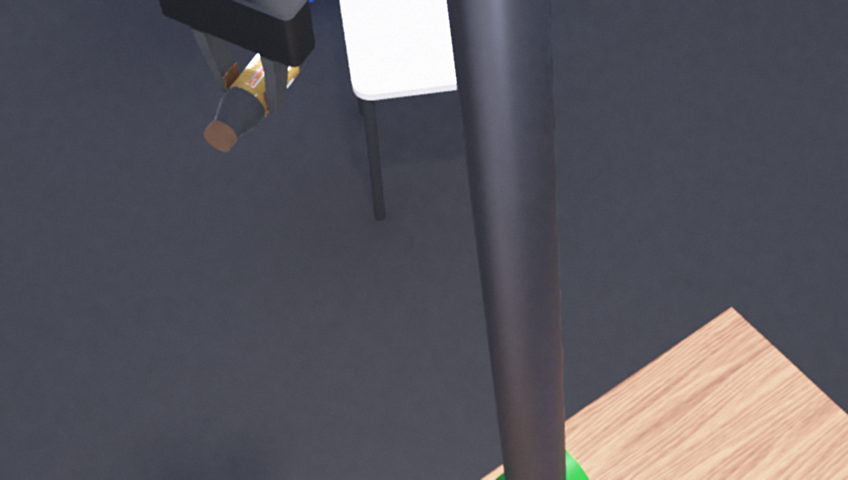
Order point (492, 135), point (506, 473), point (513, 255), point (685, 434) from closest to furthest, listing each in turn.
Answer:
point (492, 135), point (513, 255), point (506, 473), point (685, 434)

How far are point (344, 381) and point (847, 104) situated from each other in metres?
1.589

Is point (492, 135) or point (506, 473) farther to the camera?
point (506, 473)

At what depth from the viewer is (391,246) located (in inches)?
96.58

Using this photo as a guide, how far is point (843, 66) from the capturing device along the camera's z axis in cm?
279.3

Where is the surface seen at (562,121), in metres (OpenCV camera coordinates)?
(0.381, -0.326, 2.695)

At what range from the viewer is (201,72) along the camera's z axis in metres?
2.853

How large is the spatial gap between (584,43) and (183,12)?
2.141m

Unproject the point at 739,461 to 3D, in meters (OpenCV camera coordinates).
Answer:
(0.354, 0.249, 1.101)

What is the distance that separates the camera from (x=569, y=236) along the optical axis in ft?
8.058

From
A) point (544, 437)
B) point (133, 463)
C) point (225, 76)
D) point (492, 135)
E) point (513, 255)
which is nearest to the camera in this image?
point (492, 135)

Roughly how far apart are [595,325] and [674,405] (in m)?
1.157

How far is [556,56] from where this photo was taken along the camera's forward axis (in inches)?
112.26

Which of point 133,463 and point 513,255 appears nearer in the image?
point 513,255

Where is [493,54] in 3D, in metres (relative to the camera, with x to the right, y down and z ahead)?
(0.038, -0.100, 0.530)

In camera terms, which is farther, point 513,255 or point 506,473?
point 506,473

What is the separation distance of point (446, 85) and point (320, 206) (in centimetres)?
56.1

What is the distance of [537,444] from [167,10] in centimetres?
51.0

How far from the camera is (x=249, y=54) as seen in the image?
2894mm

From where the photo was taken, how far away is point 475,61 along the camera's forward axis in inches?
21.20

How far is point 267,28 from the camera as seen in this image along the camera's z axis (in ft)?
2.771

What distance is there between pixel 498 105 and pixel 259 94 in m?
0.456

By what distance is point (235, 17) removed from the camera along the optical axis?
85.5 cm
